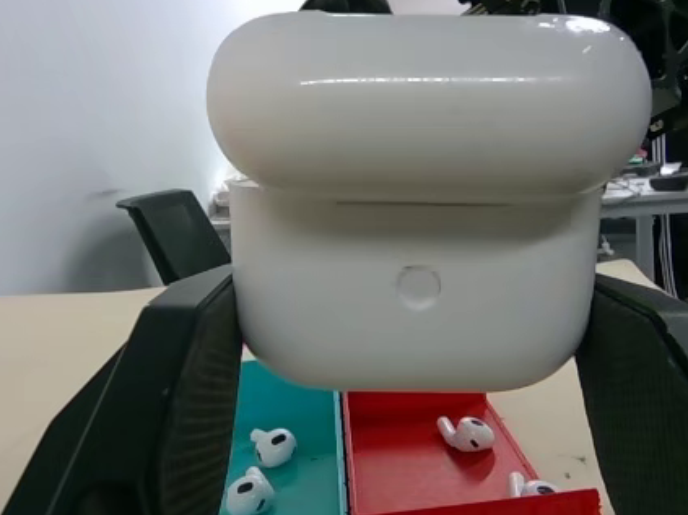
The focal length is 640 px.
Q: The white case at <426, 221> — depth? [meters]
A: Roughly 0.083 meters.
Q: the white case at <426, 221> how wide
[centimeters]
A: Somewhere near 5.0 centimeters.
